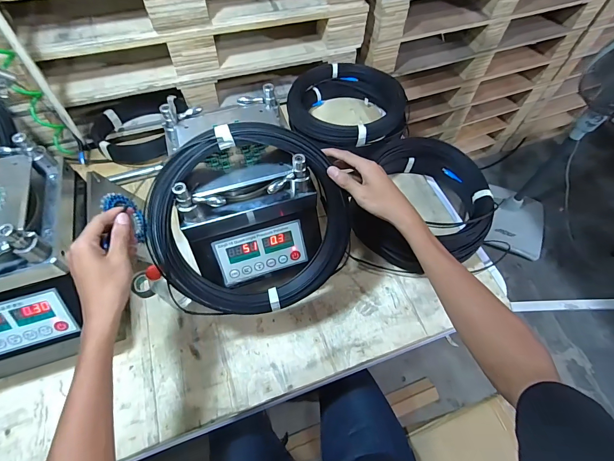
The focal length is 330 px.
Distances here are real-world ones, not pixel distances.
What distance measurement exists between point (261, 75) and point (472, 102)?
0.907 meters

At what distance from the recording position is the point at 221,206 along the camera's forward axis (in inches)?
20.32

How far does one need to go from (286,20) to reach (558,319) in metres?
1.511

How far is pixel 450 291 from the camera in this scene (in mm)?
445

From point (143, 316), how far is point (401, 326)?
1.686 ft

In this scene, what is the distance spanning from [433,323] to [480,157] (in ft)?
4.853

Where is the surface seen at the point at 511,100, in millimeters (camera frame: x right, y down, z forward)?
(942, -597, 1501)

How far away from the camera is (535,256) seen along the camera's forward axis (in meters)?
1.499

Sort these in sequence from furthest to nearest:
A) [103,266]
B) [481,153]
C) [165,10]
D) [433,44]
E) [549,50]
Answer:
1. [481,153]
2. [549,50]
3. [433,44]
4. [165,10]
5. [103,266]

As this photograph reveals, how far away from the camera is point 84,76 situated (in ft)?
2.967

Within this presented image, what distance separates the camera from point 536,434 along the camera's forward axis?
0.321m

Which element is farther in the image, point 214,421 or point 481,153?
point 481,153

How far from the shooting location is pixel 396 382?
4.212 ft

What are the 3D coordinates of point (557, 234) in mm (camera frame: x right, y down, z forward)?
(1166, 18, 1516)

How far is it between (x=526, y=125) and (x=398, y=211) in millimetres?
1667

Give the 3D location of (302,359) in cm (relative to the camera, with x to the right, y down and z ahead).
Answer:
(-0.7, 24.4, 62.2)

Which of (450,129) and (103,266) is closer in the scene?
(103,266)

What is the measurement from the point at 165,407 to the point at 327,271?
0.373 metres

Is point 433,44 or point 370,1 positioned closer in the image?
point 370,1

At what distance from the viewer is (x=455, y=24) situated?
1.043 meters

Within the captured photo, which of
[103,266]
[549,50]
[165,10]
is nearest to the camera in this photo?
[103,266]

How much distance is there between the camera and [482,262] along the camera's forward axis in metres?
0.717

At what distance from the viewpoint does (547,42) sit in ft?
4.185
